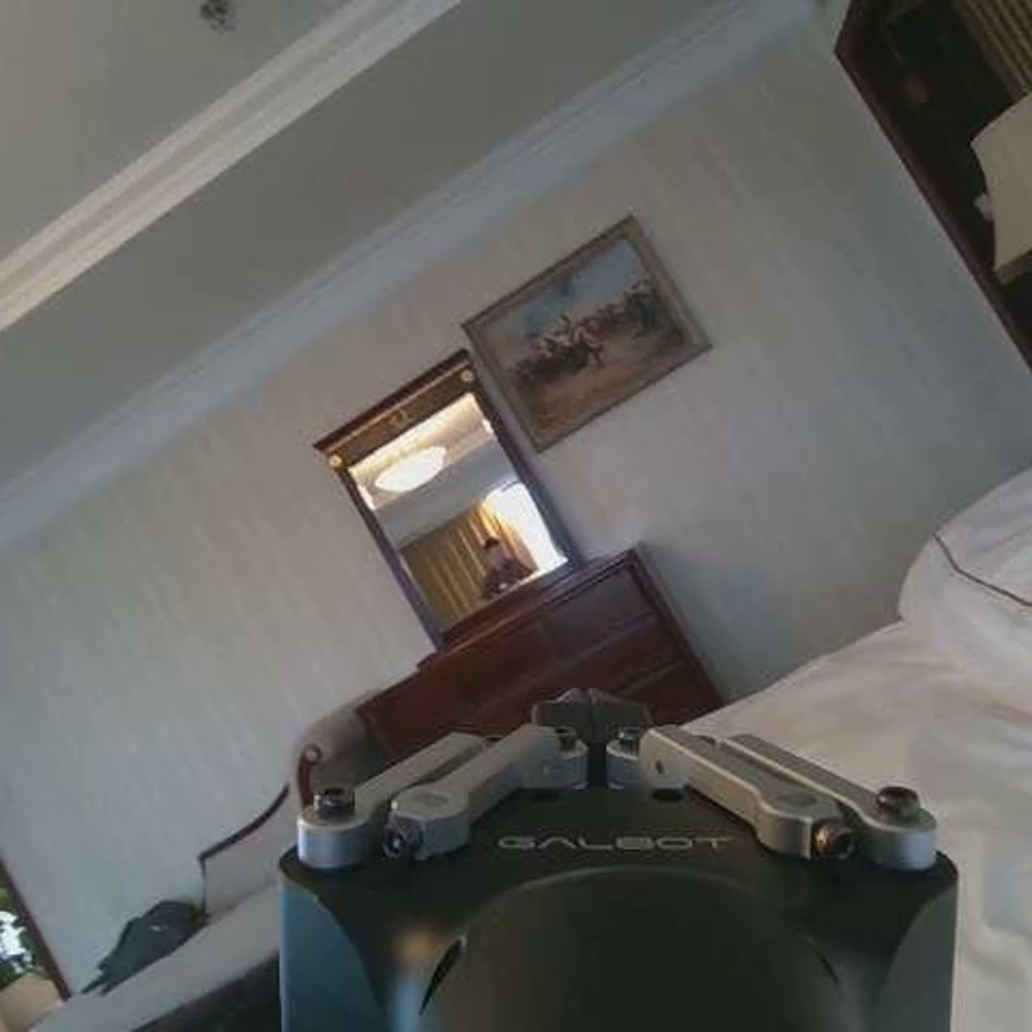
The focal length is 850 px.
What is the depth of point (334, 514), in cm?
351.1
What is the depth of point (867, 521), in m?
3.164
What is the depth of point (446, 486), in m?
3.400
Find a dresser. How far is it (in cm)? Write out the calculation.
Position in the image: (594, 624)
Opposite edges: (369, 725), (679, 628)
Size in pixels = sqrt((679 - 369)^2 + (725 - 628)^2) = 325 px
Physical size ≈ 115.7 cm
Distance = focal length * physical size / size in pixels = 850 * 115.7 / 325 = 302.6 cm
